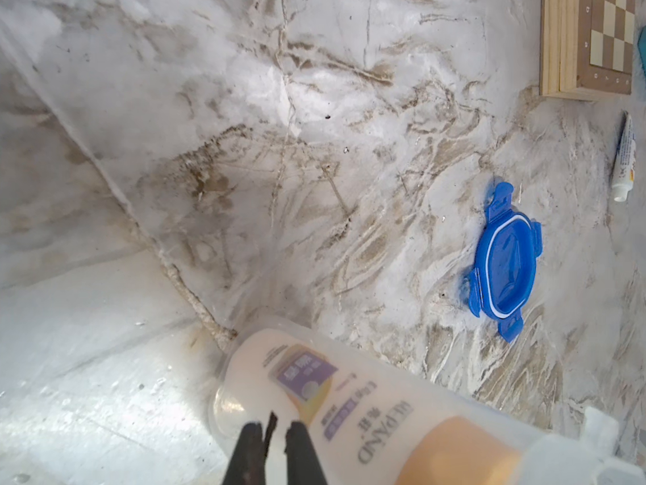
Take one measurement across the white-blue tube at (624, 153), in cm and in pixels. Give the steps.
Real size ≈ 10.4 cm
Opposite edges: (621, 202), (627, 113)
Apparent size = √((627 − 621)² + (202 − 113)²) = 89 px
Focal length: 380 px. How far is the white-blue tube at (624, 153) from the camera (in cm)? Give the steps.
Depth = focal length × real size ÷ apparent size = 380 × 10.4 ÷ 89 = 44.4 cm
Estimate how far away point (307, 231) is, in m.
0.21
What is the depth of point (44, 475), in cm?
14.7
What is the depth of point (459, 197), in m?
0.28
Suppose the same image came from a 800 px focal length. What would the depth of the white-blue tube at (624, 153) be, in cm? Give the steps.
Depth = focal length × real size ÷ apparent size = 800 × 10.4 ÷ 89 = 93.5 cm
